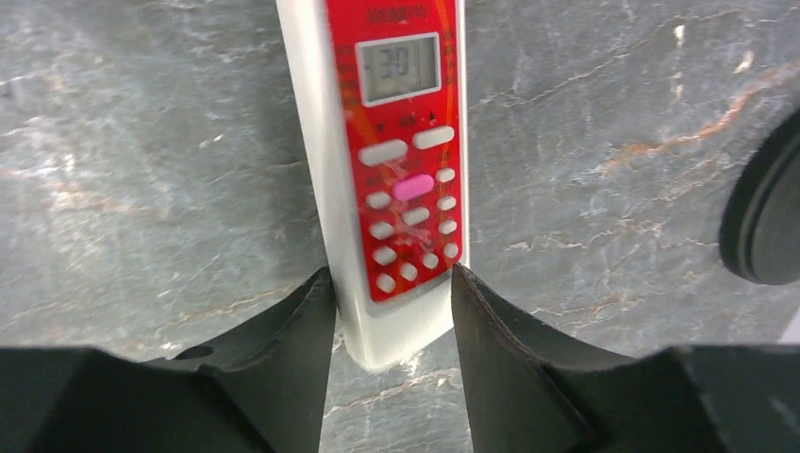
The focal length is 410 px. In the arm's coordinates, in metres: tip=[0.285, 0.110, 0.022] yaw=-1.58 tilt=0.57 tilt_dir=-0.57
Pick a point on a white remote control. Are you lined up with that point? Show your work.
White remote control: pixel (375, 49)
Going straight down, the gripper lands at: (394, 274)
Offset right in the picture ~ -0.009 m
Offset up in the picture ~ 0.075 m
Picture right, in the arm's axes = (cos(yaw), sin(yaw)) = (cos(-1.58), sin(-1.58)) = (-0.009, -1.000)
Picture up, in the arm's axes = (-sin(yaw), cos(yaw)) = (1.000, -0.009)
Move = offset right * picture right + offset up * picture up = -0.009 * (-0.009, -1.000) + 0.075 * (1.000, -0.009) = (0.075, 0.008) m
Goal = tip + move = (0.285, 0.110) + (0.075, 0.008) = (0.360, 0.118) m
Length of the move = sqrt(0.075**2 + 0.008**2) = 0.075 m
Lined up (within 0.02 m)? 0.075 >= 0.02, so no
